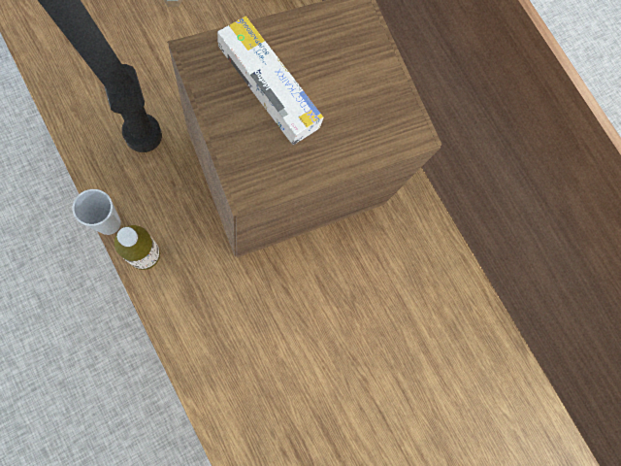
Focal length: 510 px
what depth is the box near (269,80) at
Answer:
about 28.5 in
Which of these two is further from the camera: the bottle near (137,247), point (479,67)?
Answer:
point (479,67)
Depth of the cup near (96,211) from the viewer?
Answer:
about 38.2 in
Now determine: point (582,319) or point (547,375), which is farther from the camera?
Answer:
point (547,375)
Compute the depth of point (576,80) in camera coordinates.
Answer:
about 35.0 in
